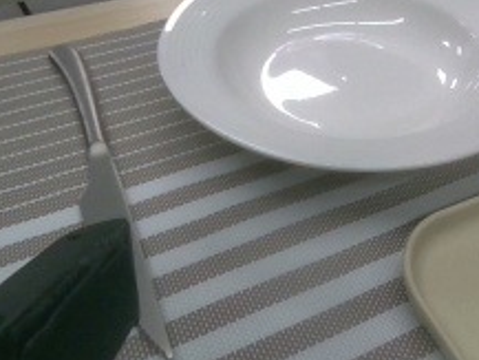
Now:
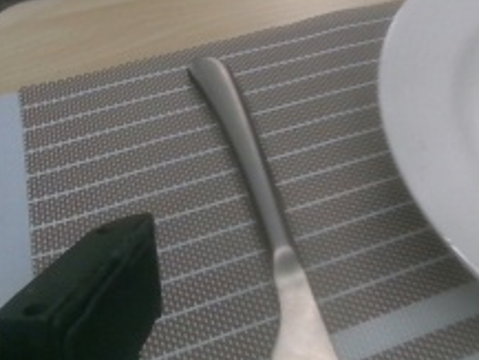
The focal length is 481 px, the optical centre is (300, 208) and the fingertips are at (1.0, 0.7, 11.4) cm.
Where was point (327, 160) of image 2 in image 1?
[140, 100]
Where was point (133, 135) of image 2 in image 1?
[4, 94]
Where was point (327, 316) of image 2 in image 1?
[125, 180]
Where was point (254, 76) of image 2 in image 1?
[96, 58]
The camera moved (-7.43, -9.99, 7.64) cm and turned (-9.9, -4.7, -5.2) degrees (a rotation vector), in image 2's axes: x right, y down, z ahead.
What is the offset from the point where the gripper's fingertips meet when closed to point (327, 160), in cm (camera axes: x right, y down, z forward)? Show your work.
Match in image 1: (140, 100)
Lens distortion: small
With the camera's turn undone = (140, 100) rotated by (9.9, 4.7, 5.2) degrees = (189, -1)
Disparity in y = -1 - 160 = -161 px
Pixels from centre = -1 - 208 = -209 px
Depth = (focal length * move down - pixels from centre * move ahead) / disparity = (481 * (-9.99) - (-209) * 7.64) / (-161) = (-4805.19 - (-1596.76)) / (-161) = -3208.43 / (-161) = 19.9 cm
Right of the camera = (x - centre x) * depth / focal length = (327 - 300) * 19.9 / 481 = 1.1 cm
Down from the camera = (y - centre y) * depth / focal length = (160 - 208) * 19.9 / 481 = -2.0 cm
From the fingertips = (right, down, depth) - fingertips = (1.1, -2.0, 19.9) - (1.0, 0.7, 11.4) = (0.1, -2.7, 8.5) cm
Between the fingers? no
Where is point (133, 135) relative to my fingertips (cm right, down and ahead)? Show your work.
Match in image 1: (4, 94)
Lens distortion: small
With the camera's turn undone = (4, 94) rotated by (9.9, 4.7, 5.2) degrees = (55, -17)
Disparity in y = -17 - 135 = -152 px
Pixels from centre = -17 - 208 = -225 px
Depth = (focal length * move down - pixels from centre * move ahead) / disparity = (481 * (-9.99) - (-225) * 7.64) / (-152) = (-4805.19 - (-1719)) / (-152) = -3086.19 / (-152) = 20.3 cm
Right of the camera = (x - centre x) * depth / focal length = (133 - 300) * 20.3 / 481 = -7.0 cm
Down from the camera = (y - centre y) * depth / focal length = (135 - 208) * 20.3 / 481 = -3.1 cm
From the fingertips = (right, down, depth) - fingertips = (-7.0, -3.1, 20.3) - (1.0, 0.7, 11.4) = (-8.0, -3.8, 8.9) cm
Between the fingers? no
